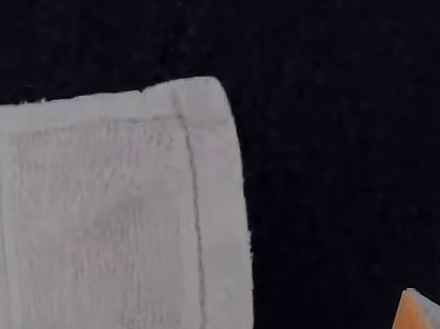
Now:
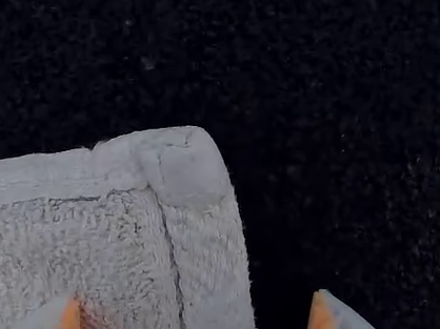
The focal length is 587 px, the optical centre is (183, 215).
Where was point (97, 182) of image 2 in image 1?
[144, 110]
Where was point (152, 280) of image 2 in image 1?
[176, 174]
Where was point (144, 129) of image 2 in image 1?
[179, 78]
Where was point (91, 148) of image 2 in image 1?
[141, 90]
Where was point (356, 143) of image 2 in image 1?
[315, 98]
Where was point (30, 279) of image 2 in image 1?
[90, 176]
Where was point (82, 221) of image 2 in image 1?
[130, 135]
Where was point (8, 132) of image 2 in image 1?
[86, 77]
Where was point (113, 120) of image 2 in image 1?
[158, 74]
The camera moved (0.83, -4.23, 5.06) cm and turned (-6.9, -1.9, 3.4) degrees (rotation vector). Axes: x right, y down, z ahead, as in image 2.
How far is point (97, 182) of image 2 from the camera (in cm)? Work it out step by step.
In image 1: (144, 110)
Lens distortion: small
Without the rotation = (144, 110) rotated by (6.9, 1.9, -3.4) degrees = (154, 37)
Shift in y = 37 - 182 = -145 px
Pixels from centre = 37 - 215 = -178 px
Depth = (focal length * move down - pixels from centre * move ahead) / shift = (587 * (-4.23) - (-178) * 5.06) / (-145) = (-2483.01 - (-900.68)) / (-145) = -1582.33 / (-145) = 10.9 cm
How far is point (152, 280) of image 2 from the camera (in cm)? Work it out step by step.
In image 1: (176, 174)
Lens distortion: small
Without the rotation = (176, 174) rotated by (6.9, 1.9, -3.4) degrees = (191, 102)
Shift in y = 102 - 280 = -178 px
Pixels from centre = 102 - 215 = -113 px
Depth = (focal length * move down - pixels from centre * move ahead) / shift = (587 * (-4.23) - (-113) * 5.06) / (-178) = (-2483.01 - (-571.78)) / (-178) = -1911.23 / (-178) = 10.7 cm
